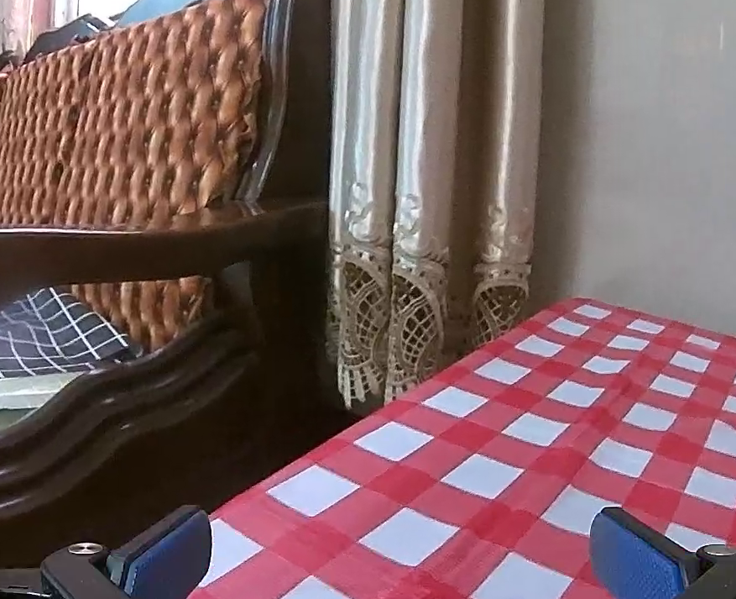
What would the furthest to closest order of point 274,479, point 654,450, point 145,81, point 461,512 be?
point 145,81, point 654,450, point 274,479, point 461,512

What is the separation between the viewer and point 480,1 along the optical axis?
583 mm

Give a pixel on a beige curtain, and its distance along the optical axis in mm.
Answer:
(427, 76), 564 mm

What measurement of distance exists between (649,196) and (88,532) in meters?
0.665

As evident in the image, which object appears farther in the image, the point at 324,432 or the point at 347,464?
the point at 324,432

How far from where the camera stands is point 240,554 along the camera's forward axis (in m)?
0.241

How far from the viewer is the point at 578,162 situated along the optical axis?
645mm

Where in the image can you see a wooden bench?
(66, 252)

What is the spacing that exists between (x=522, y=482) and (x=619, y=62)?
491 mm

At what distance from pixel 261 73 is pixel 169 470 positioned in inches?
18.25

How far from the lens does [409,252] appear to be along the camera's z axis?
604 mm

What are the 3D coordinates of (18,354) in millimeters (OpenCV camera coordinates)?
(-436, 58, 695)

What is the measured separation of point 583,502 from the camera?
279mm

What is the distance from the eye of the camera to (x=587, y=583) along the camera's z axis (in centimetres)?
22.4

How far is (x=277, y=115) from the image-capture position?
0.704 m

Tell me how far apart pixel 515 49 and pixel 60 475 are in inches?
23.90

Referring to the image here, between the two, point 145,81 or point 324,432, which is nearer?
point 324,432

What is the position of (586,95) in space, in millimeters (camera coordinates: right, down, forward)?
(231, -224, 624)

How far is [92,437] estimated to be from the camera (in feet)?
1.886
